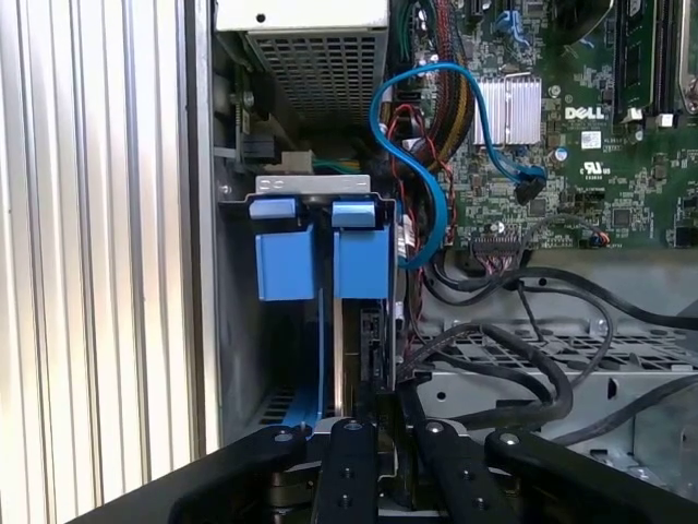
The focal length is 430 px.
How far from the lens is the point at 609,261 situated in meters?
0.311

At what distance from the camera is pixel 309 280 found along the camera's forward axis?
16.9 centimetres

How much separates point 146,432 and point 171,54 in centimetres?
28.9

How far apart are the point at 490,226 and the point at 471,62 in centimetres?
11.2

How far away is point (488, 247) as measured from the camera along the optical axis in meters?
0.296

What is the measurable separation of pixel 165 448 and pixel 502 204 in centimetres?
31.1

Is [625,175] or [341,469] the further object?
[625,175]

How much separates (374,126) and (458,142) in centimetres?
6.7

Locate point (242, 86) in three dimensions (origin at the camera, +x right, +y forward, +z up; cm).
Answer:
(-4.5, 18.2, 7.6)

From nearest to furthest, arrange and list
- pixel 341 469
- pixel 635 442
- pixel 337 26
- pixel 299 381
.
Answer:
pixel 341 469 < pixel 337 26 < pixel 635 442 < pixel 299 381

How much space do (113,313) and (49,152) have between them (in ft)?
0.430

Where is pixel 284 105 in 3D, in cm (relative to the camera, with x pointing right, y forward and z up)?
(-3.2, 21.6, 8.2)

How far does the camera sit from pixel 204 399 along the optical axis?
16.3cm

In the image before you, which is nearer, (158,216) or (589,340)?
(589,340)

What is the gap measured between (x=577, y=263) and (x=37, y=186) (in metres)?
0.406

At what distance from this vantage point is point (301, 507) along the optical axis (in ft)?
0.332

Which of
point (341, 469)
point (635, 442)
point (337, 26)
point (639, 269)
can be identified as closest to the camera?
point (341, 469)

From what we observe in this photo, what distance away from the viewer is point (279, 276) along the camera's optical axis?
0.169 metres

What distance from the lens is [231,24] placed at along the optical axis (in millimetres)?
153

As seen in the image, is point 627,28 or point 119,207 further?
point 119,207

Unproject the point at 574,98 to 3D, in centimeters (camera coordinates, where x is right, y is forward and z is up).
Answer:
(15.4, 29.1, 11.5)

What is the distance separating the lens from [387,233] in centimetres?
16.7

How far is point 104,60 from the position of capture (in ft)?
1.047
